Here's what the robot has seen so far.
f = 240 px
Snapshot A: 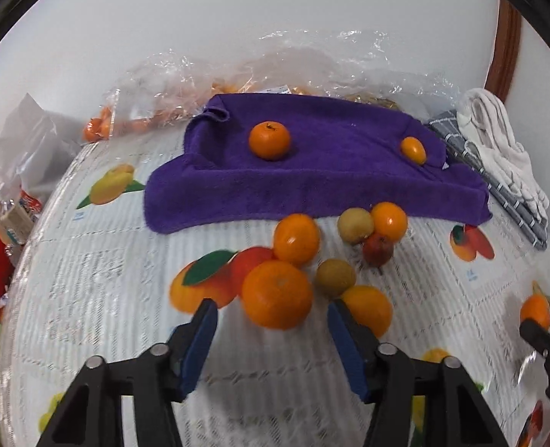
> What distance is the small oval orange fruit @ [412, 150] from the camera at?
About 257 millimetres.
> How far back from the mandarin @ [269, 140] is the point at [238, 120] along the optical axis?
It's 82 millimetres deeper.
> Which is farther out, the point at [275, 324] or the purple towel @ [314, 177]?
My answer is the purple towel @ [314, 177].
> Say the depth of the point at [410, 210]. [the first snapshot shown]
I'd estimate 196 millimetres.
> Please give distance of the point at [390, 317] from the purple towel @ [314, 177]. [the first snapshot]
Close to 108 millimetres.
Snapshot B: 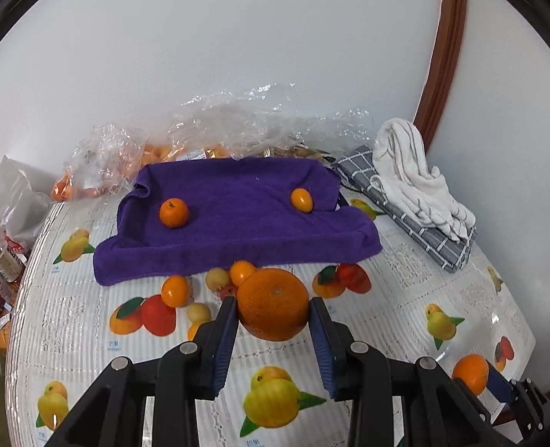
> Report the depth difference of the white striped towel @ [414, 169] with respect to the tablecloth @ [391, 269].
It's 67 millimetres deeper.
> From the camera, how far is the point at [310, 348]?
I'd estimate 217 millimetres.
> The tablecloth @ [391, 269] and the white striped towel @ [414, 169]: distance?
Around 202 millimetres.
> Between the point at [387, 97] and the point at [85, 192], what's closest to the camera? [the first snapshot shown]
That would be the point at [85, 192].
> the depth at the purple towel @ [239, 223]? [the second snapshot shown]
Looks like 332 millimetres.
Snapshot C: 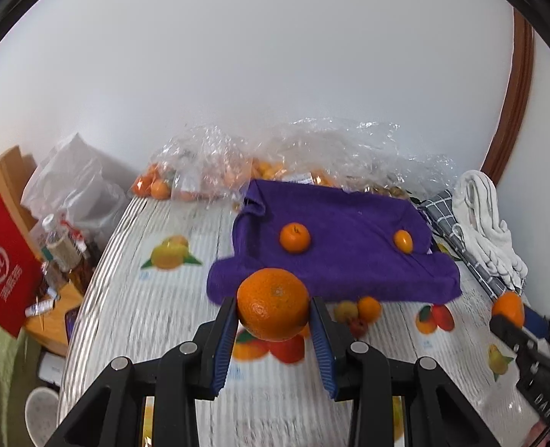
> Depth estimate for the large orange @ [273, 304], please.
It's 106 millimetres away.
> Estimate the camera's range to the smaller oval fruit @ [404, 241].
Looks like 348 millimetres.
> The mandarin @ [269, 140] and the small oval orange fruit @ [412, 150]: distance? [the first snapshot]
I'd say 189 millimetres.
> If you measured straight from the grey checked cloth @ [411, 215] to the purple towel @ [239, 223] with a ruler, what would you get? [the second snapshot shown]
Just about 296 millimetres.
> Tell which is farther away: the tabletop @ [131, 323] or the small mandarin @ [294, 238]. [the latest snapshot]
The small mandarin, it's more distant.
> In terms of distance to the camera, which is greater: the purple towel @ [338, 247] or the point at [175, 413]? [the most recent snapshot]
My answer is the purple towel @ [338, 247].
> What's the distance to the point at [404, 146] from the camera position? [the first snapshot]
Looks like 265 millimetres.
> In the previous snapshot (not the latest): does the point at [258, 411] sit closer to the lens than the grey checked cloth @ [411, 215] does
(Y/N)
Y
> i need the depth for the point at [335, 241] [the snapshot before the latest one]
294 millimetres.
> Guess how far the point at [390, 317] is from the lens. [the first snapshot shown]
It's about 114 millimetres away.
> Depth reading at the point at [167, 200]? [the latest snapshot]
Estimated at 395 millimetres.
